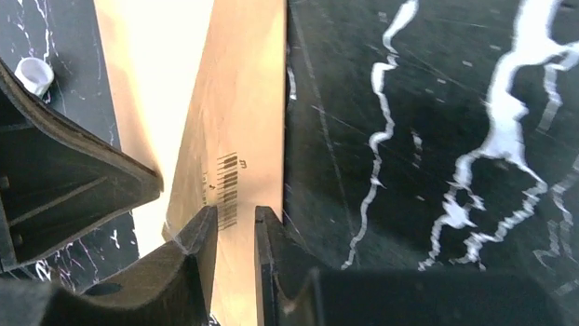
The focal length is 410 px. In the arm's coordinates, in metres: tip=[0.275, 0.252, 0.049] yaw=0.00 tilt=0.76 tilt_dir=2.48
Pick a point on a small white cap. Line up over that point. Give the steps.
Small white cap: pixel (33, 69)
Spot straight below the gripper: (267, 191)
Gap right in the picture ≈ -0.170 m
Gap up in the picture ≈ 0.030 m
Picture right, in the arm's axes = (cos(yaw), sin(yaw)) = (cos(0.00), sin(0.00)) = (1.000, 0.000)
Picture up, in the arm's axes = (-sin(yaw), cos(yaw)) = (0.000, 1.000)
Move = gap right * picture right + gap up * picture up = -0.170 * (1.000, 0.000) + 0.030 * (0.000, 1.000) = (-0.170, 0.030) m
New position = tip + move = (0.275, 0.252) + (-0.170, 0.030) = (0.105, 0.282) m
Length of the move = sqrt((-0.170)^2 + 0.030^2) = 0.173 m
Already lined up (within 0.02 m)? 0.173 >= 0.02, so no
